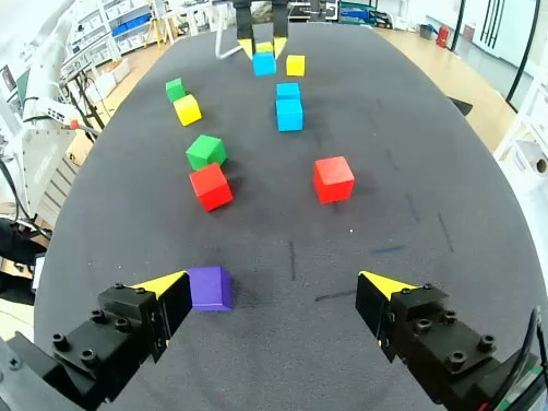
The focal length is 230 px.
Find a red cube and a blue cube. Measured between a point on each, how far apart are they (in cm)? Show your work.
Red cube: at (334, 180), depth ≈ 19.9 cm
Blue cube: at (290, 115), depth ≈ 26.5 cm
Gap in the image plane ≈ 9.0 cm
Depth gap = 26.5 - 19.9 = 6.6 cm
Straight-line distance = √(gap in the image plane² + depth gap²) = √(9.0² + 6.6²) = 11.2 cm
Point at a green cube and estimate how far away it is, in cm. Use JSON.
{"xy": [205, 152], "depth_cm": 22.8}
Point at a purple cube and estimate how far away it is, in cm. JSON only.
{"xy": [211, 281], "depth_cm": 15.1}
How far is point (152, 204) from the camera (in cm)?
22.9
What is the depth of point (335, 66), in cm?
39.8
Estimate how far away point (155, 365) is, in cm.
13.3
